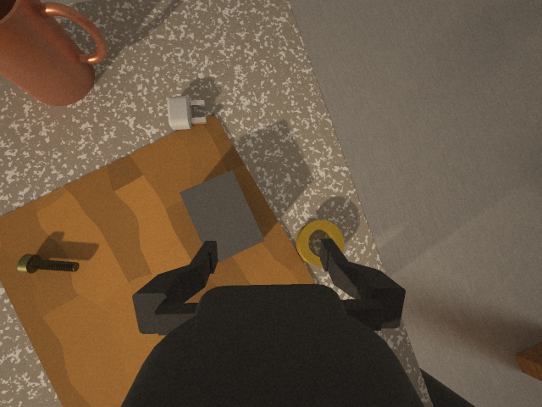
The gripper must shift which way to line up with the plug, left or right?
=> Easy: left.
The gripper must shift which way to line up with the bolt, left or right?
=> Easy: left.
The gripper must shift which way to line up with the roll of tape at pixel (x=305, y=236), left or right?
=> Easy: right.
